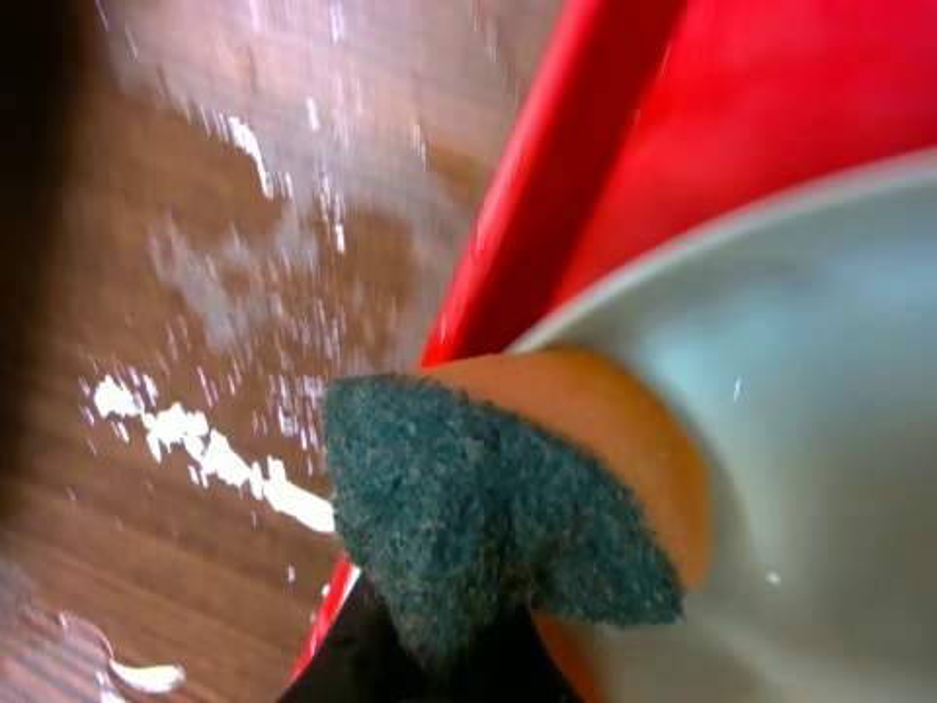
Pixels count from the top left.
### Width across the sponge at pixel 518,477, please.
Probably around 33 millimeters.

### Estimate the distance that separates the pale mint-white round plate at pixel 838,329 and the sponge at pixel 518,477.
Looks like 53 millimeters.

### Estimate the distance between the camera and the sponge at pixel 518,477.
The depth is 75 millimeters.

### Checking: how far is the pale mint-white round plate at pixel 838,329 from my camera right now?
It's 90 millimeters away.

